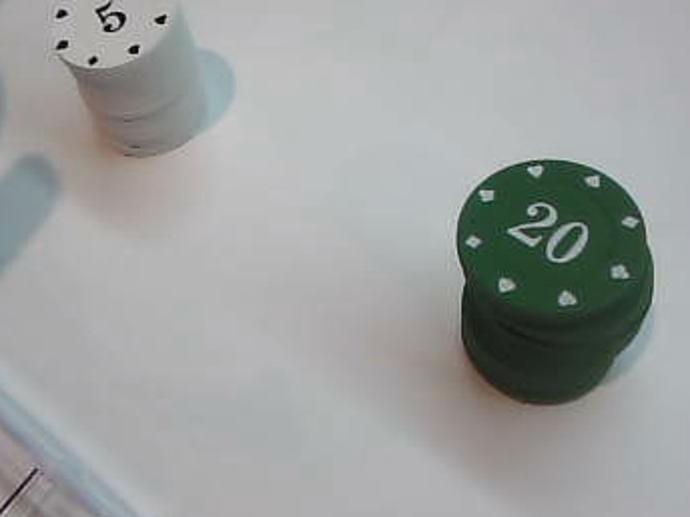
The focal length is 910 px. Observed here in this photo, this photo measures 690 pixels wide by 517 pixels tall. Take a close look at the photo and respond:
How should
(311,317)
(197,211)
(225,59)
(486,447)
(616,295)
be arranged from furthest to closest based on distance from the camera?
(225,59)
(197,211)
(311,317)
(486,447)
(616,295)

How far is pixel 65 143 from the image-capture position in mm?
300

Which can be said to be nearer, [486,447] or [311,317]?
[486,447]

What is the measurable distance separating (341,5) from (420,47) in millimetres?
34

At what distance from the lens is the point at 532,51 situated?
29.1 centimetres

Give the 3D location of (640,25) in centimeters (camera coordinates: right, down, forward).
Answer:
(9.1, -7.3, 29.0)

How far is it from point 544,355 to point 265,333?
81mm

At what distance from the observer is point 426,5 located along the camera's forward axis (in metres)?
0.306

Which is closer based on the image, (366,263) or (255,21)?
(366,263)

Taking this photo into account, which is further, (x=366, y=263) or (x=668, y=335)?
(x=366, y=263)

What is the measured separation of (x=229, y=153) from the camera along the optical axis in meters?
0.289

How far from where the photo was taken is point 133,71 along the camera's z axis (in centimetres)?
25.0

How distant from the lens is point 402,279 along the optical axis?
0.262 m

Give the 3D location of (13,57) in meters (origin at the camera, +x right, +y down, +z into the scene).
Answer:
(-0.122, -0.074, 0.322)

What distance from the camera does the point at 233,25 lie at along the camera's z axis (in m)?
0.314

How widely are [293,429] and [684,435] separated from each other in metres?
0.095

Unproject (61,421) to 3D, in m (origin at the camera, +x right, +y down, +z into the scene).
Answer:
(-0.080, 0.046, 0.255)

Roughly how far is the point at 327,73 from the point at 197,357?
0.343ft

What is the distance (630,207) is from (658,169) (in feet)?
0.235

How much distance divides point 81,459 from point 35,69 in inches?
5.78

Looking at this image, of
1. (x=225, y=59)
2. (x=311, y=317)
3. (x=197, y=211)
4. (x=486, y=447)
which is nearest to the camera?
(x=486, y=447)

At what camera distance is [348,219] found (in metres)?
0.273

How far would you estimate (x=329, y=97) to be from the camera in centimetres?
29.4
